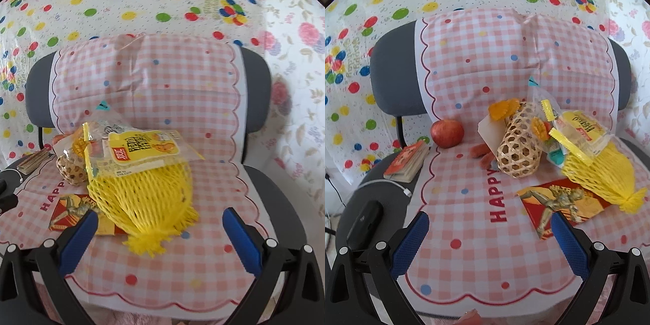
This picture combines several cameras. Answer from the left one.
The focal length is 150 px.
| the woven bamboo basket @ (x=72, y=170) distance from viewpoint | 24 cm |
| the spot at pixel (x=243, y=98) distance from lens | 35 cm |
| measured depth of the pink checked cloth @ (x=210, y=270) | 17 cm |
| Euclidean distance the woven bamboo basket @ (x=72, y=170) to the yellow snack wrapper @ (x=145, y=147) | 14 cm |
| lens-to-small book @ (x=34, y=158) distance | 34 cm |
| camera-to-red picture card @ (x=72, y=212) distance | 22 cm |
